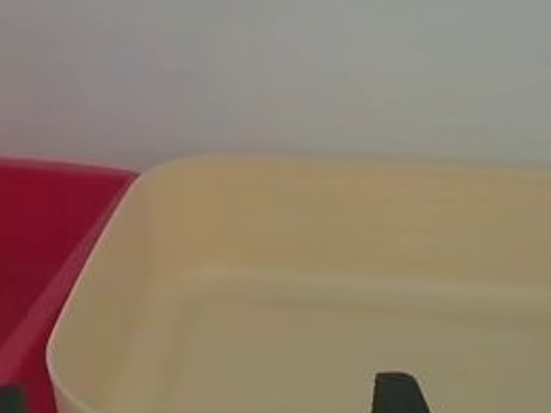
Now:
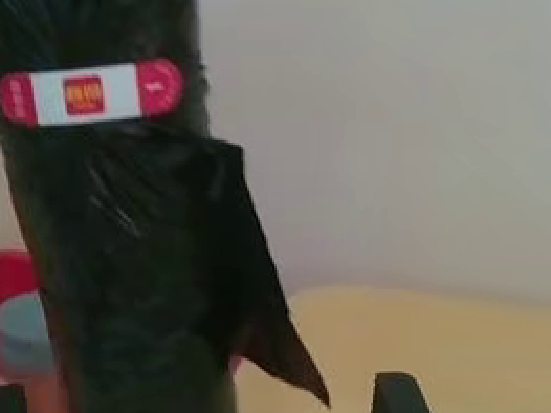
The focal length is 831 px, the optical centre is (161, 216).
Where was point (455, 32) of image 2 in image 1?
out of view
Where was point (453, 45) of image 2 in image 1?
out of view
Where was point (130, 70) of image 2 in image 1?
moved
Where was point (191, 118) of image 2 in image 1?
moved
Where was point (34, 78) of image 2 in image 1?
moved
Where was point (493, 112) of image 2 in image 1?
out of view
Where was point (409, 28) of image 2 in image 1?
out of view
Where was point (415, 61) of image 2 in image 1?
out of view
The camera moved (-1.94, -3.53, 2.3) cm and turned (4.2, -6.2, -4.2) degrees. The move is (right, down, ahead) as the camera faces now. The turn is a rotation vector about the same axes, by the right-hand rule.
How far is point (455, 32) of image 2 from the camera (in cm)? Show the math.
Same point in image 1: out of view, so can't triangulate
Estimated depth ~ 43.7 cm
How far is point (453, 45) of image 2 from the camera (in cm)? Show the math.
Same point in image 1: out of view, so can't triangulate
Estimated depth ~ 44.0 cm
